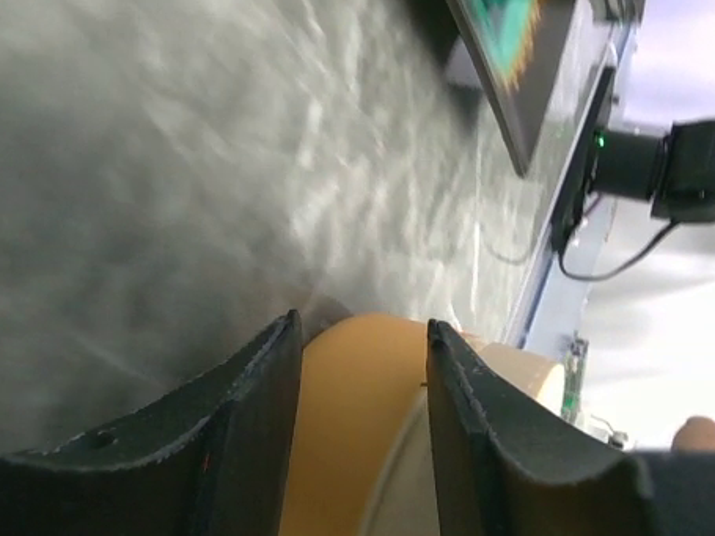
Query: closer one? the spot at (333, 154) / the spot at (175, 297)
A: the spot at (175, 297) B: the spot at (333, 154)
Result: A
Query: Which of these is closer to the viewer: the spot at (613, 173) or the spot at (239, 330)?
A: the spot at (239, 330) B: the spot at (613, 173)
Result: A
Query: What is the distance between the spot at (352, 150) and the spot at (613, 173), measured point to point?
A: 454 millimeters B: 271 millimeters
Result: A
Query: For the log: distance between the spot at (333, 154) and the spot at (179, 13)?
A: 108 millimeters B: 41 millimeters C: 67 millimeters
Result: C
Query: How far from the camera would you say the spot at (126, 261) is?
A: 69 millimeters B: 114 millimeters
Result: B
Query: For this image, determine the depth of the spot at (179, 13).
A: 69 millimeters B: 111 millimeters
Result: B
